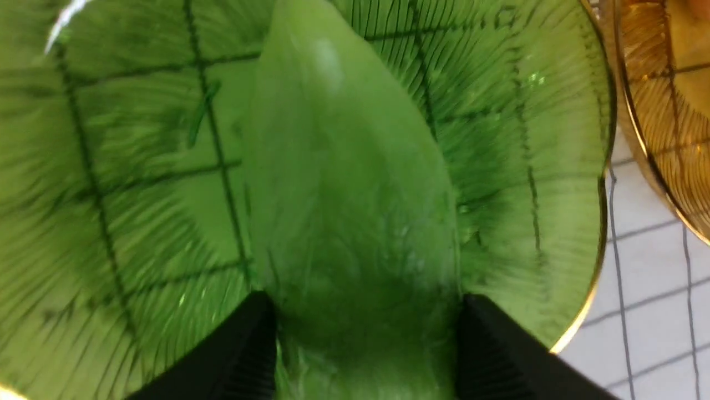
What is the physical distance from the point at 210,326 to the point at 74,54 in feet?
0.37

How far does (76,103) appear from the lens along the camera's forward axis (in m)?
0.18

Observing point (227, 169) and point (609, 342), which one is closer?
point (227, 169)

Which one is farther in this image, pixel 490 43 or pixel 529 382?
pixel 490 43

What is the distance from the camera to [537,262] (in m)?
0.22

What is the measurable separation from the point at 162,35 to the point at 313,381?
0.14m

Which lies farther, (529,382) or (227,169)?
(227,169)

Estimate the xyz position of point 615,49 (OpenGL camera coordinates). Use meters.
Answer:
(0.128, 0.078, -0.250)

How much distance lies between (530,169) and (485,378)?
15.4cm

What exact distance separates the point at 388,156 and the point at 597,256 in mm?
160

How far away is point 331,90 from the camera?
0.09 m

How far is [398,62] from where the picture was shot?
0.22m

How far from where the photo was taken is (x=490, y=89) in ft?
0.75

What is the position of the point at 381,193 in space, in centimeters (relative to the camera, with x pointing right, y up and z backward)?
(0.5, 0.2, -9.4)

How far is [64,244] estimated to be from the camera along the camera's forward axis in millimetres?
178

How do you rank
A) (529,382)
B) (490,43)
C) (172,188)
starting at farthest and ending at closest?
(490,43)
(172,188)
(529,382)

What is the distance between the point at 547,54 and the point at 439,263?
154 mm

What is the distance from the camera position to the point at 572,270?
0.715ft

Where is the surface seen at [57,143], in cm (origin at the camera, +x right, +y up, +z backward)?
(-10.3, 2.2, -17.4)

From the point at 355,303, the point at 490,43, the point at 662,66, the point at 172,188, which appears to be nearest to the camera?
the point at 355,303

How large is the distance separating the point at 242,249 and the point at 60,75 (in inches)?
3.50

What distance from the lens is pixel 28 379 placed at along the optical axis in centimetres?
15.7

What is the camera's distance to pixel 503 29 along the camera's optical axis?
0.22 m
